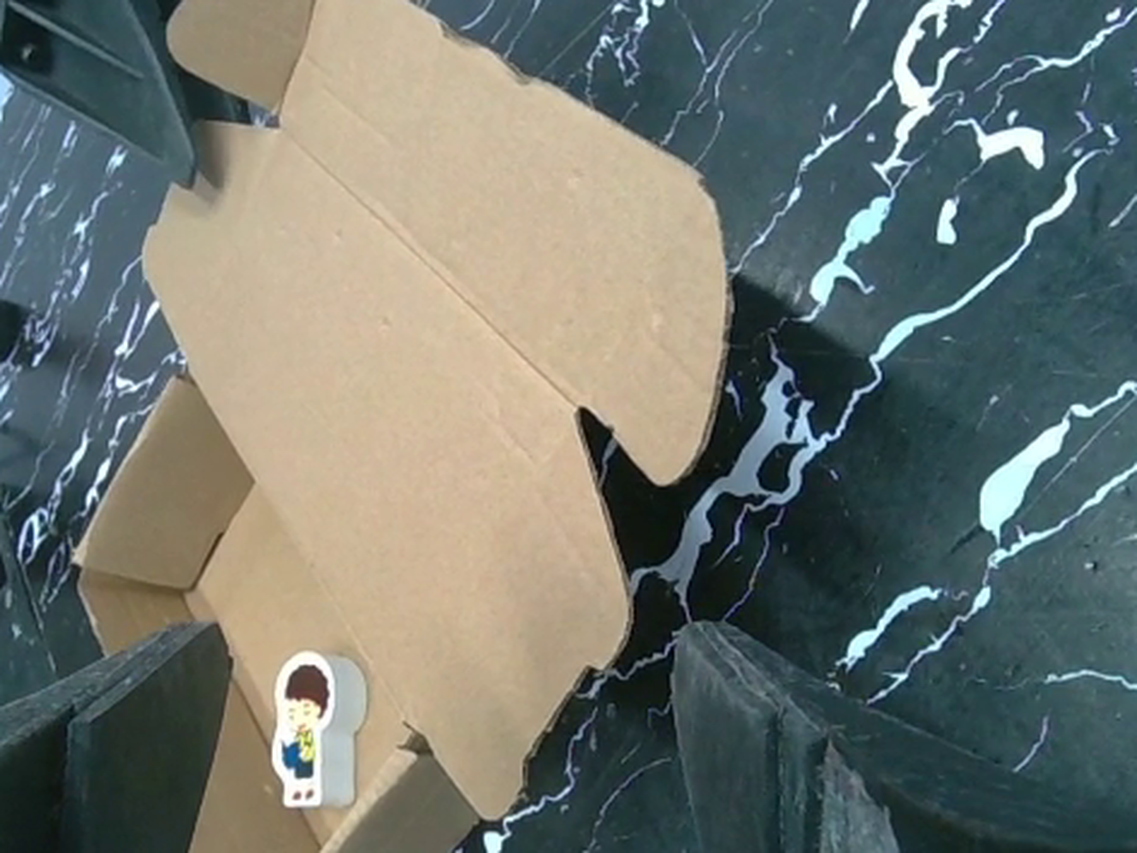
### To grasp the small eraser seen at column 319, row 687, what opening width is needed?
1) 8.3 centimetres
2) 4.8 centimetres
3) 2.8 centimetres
3)

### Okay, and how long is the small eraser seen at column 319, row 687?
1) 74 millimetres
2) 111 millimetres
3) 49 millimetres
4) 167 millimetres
3)

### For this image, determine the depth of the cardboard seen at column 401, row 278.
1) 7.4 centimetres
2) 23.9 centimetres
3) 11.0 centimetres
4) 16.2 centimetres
2)

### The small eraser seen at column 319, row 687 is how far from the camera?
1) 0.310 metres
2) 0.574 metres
1)

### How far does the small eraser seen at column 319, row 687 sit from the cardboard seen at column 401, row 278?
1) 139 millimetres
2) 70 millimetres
1)

